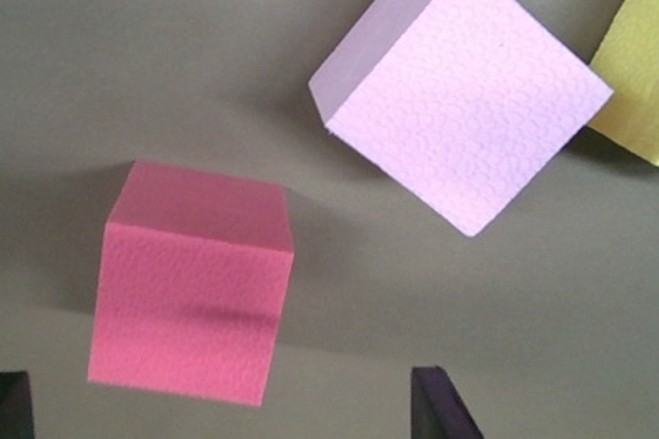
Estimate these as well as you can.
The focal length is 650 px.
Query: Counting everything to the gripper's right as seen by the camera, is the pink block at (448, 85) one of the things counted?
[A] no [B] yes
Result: B
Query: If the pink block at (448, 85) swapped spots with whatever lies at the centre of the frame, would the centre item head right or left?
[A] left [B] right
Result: B
